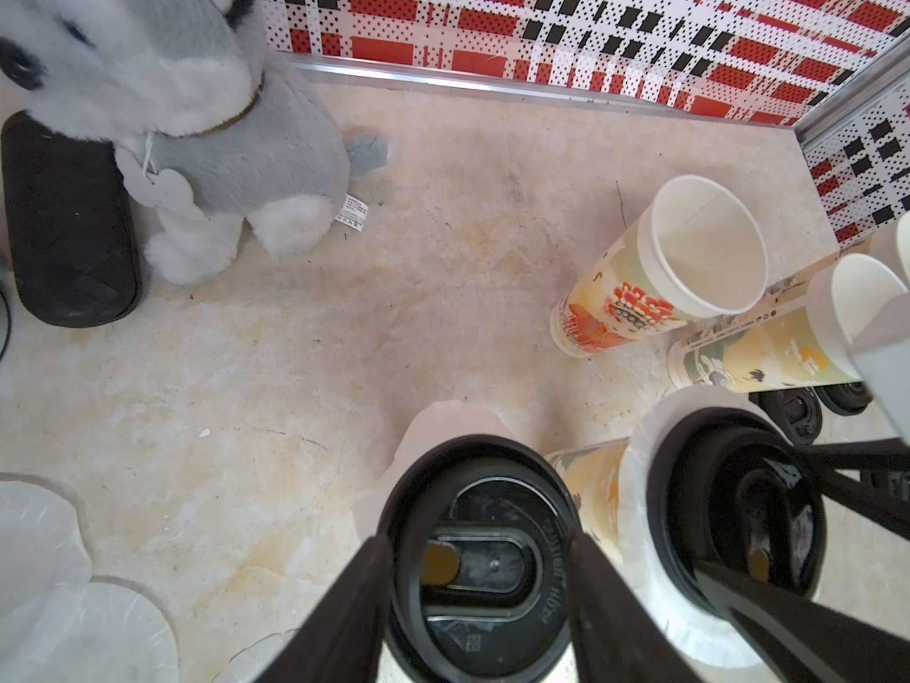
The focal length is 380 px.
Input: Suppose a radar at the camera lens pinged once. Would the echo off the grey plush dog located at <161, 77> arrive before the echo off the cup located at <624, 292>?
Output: yes
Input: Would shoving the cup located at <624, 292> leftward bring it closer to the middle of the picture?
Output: yes
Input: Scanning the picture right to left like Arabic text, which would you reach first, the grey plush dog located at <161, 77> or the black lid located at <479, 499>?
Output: the black lid
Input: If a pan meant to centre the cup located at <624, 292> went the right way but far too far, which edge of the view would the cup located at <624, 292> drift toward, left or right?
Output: left
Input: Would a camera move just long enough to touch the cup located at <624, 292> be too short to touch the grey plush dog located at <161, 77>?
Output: no
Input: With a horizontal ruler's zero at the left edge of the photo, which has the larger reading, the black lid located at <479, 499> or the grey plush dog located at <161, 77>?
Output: the black lid
